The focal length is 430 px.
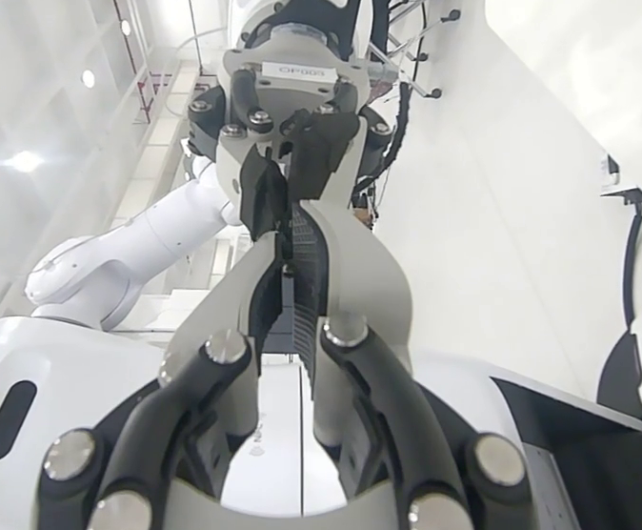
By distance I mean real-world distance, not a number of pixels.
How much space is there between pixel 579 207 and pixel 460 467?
64.73 inches

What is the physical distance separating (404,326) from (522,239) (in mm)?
1923

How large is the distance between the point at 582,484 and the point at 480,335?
64.30 inches

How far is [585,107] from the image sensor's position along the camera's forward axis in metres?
0.395

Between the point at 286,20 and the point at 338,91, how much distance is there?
0.072 meters

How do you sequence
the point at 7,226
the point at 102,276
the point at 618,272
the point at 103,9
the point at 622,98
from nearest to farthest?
the point at 622,98 < the point at 102,276 < the point at 618,272 < the point at 7,226 < the point at 103,9

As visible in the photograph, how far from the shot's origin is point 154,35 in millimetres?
6722

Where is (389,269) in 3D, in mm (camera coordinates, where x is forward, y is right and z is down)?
(102, 15, 0)

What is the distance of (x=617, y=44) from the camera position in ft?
1.172

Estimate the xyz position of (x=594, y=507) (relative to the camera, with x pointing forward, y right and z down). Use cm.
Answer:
(63.5, 36.0, 31.8)

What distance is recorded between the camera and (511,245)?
192.5cm

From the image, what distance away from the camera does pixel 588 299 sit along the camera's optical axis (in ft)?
4.781

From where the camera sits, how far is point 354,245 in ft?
0.346

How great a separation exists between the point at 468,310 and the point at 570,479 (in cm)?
177.2

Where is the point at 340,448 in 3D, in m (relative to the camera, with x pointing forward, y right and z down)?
(0.098, 0.004, 0.040)

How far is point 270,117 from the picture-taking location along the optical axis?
177 millimetres

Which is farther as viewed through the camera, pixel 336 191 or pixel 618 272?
pixel 618 272

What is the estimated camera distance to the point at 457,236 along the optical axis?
8.304ft

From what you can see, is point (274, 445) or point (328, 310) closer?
point (328, 310)

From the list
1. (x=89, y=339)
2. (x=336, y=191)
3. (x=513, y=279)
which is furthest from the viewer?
(x=513, y=279)

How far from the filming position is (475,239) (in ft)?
7.509

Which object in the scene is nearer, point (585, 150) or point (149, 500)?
point (149, 500)
